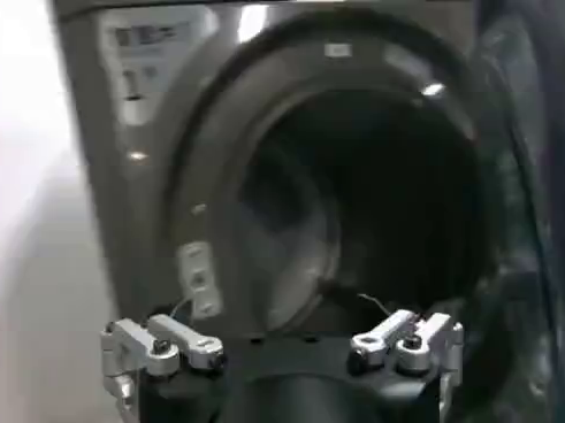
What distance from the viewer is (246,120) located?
0.433 m

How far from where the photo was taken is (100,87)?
385 millimetres

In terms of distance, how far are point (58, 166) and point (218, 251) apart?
0.832 m

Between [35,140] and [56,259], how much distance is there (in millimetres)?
333

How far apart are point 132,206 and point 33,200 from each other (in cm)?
81.1

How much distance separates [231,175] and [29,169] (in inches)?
33.75

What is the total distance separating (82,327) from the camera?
1.035m

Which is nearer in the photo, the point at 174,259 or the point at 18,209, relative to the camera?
the point at 174,259

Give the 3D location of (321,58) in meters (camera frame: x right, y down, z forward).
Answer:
(0.046, -0.186, 0.464)

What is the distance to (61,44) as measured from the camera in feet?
1.285

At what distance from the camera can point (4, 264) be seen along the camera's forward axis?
3.186 feet

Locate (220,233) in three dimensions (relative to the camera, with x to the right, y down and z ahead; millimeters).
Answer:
(-71, 25, 427)

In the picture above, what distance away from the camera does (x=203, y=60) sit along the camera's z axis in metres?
0.414

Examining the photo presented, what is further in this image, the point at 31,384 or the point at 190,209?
the point at 31,384

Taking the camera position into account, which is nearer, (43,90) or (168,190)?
(168,190)

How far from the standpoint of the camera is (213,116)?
419mm

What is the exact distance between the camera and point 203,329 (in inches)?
16.47
